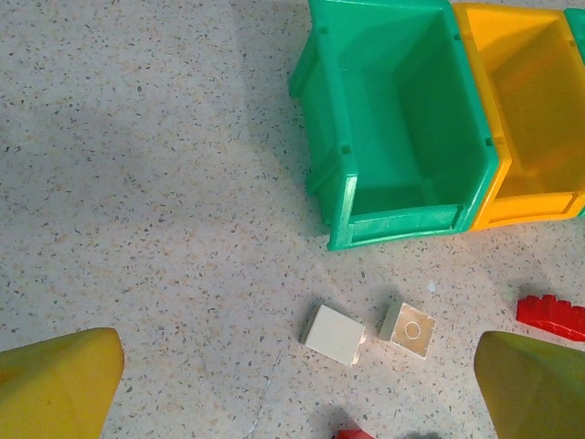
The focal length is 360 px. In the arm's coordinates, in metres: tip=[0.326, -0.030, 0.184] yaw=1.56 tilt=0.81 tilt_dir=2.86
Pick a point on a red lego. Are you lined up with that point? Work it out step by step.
Red lego: pixel (551, 315)
Spot straight below the gripper: (233, 335)
Error right in the picture ≈ 0.257 m
Error up in the picture ≈ 0.015 m
Picture right, in the arm's axes = (cos(yaw), sin(yaw)) = (cos(1.56), sin(1.56)) = (0.011, 1.000)
Picture up, in the arm's axes = (-sin(yaw), cos(yaw)) = (-1.000, 0.011)
Move = error right × picture right + error up × picture up = 0.257 × (0.011, 1.000) + 0.015 × (-1.000, 0.011) = (-0.012, 0.257) m
New position = tip + move = (0.326, -0.030) + (-0.012, 0.257) = (0.314, 0.227) m
Distance to move = √((-0.012)² + 0.257²) = 0.257 m
Lined up (within 0.02 m)? 0.257 ≥ 0.02, so no
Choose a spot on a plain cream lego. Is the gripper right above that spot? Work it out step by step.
Plain cream lego: pixel (334, 334)
Spot straight below the gripper: (233, 335)
Error right in the picture ≈ 0.071 m
Error up in the picture ≈ 0.001 m
Picture right, in the arm's axes = (cos(yaw), sin(yaw)) = (cos(1.56), sin(1.56)) = (0.011, 1.000)
Picture up, in the arm's axes = (-sin(yaw), cos(yaw)) = (-1.000, 0.011)
Move = error right × picture right + error up × picture up = 0.071 × (0.011, 1.000) + 0.001 × (-1.000, 0.011) = (0.000, 0.071) m
New position = tip + move = (0.326, -0.030) + (0.000, 0.071) = (0.326, 0.041) m
Distance to move = √(0.000² + 0.071²) = 0.071 m
Lined up (within 0.02 m)? 0.071 ≥ 0.02, so no
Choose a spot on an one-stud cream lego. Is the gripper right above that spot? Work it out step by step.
One-stud cream lego: pixel (408, 329)
Spot straight below the gripper: (233, 335)
Error right in the picture ≈ 0.128 m
Error up in the picture ≈ 0.004 m
Picture right, in the arm's axes = (cos(yaw), sin(yaw)) = (cos(1.56), sin(1.56)) = (0.011, 1.000)
Picture up, in the arm's axes = (-sin(yaw), cos(yaw)) = (-1.000, 0.011)
Move = error right × picture right + error up × picture up = 0.128 × (0.011, 1.000) + 0.004 × (-1.000, 0.011) = (-0.003, 0.128) m
New position = tip + move = (0.326, -0.030) + (-0.003, 0.128) = (0.323, 0.098) m
Distance to move = √((-0.003)² + 0.128²) = 0.128 m
Lined up (within 0.02 m)? 0.128 ≥ 0.02, so no
